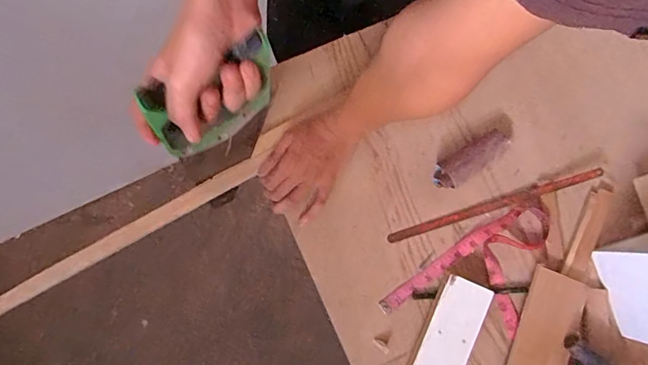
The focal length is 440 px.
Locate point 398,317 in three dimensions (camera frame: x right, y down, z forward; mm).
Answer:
(99, 180, 588)

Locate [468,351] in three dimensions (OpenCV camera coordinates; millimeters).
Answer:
(186, 218, 569)

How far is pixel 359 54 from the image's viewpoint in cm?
63.0

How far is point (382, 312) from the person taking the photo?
58.9 centimetres

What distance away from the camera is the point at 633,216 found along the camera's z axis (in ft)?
2.008

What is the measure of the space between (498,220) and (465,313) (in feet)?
0.442

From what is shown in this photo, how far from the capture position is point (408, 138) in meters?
0.622

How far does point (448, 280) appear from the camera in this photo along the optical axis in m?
0.590

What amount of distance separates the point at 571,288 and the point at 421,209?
22.2 centimetres

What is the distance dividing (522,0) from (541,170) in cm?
43.2

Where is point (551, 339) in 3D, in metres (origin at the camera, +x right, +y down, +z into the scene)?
(0.296, 0.204, 0.574)

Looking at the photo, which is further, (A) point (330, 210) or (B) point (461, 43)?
(A) point (330, 210)

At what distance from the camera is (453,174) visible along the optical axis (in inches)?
23.61

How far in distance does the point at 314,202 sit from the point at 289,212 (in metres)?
0.035

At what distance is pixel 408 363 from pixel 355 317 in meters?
0.089

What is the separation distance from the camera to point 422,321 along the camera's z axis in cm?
58.4

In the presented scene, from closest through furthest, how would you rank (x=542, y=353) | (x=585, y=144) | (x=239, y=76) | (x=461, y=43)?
(x=461, y=43), (x=239, y=76), (x=542, y=353), (x=585, y=144)

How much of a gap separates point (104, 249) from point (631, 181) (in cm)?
72.5

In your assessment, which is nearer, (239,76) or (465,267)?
(239,76)

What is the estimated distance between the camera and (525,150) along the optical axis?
2.062 feet

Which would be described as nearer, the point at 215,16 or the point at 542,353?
the point at 215,16

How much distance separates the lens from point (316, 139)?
567 millimetres

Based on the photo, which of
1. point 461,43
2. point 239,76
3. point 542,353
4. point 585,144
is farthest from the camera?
point 585,144
